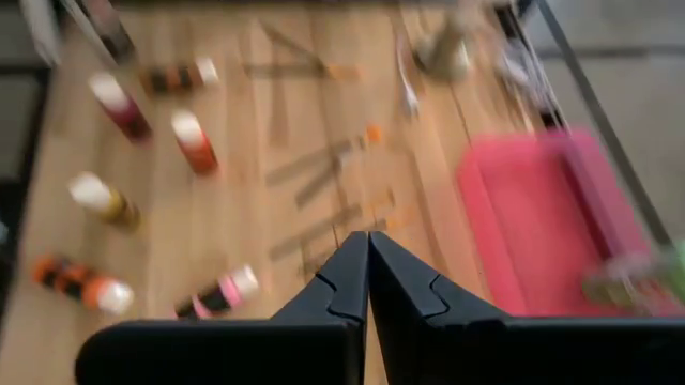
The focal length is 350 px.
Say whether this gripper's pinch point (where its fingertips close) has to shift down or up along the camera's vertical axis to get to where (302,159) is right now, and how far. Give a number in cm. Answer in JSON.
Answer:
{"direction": "up", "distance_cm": 5.9}

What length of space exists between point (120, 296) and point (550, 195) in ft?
1.859

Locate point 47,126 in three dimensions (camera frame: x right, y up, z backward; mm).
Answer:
(-389, 83, -457)

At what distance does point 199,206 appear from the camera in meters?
0.439

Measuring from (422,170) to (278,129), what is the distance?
0.212m

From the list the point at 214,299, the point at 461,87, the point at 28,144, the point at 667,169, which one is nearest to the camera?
the point at 214,299

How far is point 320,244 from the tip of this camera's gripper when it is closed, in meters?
0.334

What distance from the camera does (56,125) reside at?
45.9 centimetres

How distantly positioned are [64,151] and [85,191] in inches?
6.63

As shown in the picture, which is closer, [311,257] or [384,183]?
[311,257]

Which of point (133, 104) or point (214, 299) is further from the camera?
point (133, 104)

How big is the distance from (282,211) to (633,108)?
2085 mm

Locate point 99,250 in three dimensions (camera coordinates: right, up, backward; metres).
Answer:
(-0.283, -0.072, -0.404)

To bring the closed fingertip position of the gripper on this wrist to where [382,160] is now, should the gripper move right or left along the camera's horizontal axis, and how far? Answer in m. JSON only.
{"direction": "right", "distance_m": 0.049}

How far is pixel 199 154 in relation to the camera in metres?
0.402

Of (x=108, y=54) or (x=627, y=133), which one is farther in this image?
(x=627, y=133)

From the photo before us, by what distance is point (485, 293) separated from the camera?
436 mm

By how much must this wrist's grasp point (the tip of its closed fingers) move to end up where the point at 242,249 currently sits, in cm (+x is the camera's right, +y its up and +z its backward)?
(-13.0, -5.5, -31.5)

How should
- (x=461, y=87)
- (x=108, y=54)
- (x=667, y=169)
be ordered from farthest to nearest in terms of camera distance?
(x=667, y=169), (x=461, y=87), (x=108, y=54)

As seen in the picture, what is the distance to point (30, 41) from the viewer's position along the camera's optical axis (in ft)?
1.647

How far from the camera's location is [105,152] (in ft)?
1.485

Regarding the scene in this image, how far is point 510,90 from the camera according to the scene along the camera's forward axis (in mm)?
573

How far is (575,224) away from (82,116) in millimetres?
698

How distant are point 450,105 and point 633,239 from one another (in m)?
0.299

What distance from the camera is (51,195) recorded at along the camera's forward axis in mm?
423

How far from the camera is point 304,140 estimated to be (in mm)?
494

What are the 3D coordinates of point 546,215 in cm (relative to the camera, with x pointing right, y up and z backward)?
(29.1, -3.7, -48.9)
